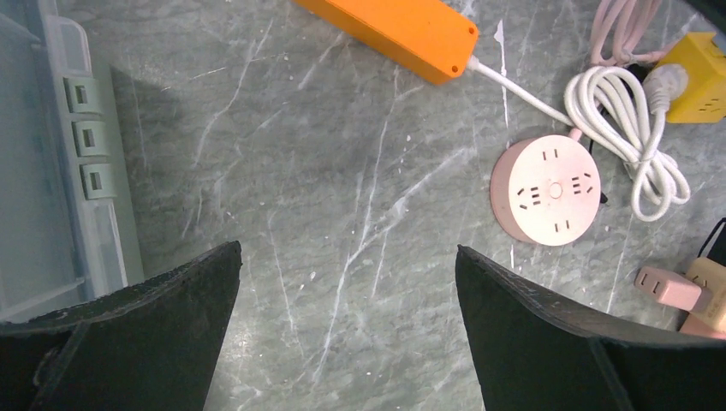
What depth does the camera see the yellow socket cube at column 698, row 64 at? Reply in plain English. The depth of the yellow socket cube at column 698, row 64 is 32.7 centimeters.
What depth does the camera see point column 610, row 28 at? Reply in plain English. The depth of point column 610, row 28 is 37.5 centimeters.
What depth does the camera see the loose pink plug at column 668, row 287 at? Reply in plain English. The depth of the loose pink plug at column 668, row 287 is 35.2 centimeters.
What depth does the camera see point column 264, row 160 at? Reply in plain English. The depth of point column 264, row 160 is 29.7 centimeters.
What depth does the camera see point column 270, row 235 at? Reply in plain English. The depth of point column 270, row 235 is 30.0 centimeters.
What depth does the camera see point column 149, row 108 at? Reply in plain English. The depth of point column 149, row 108 is 27.5 centimeters.
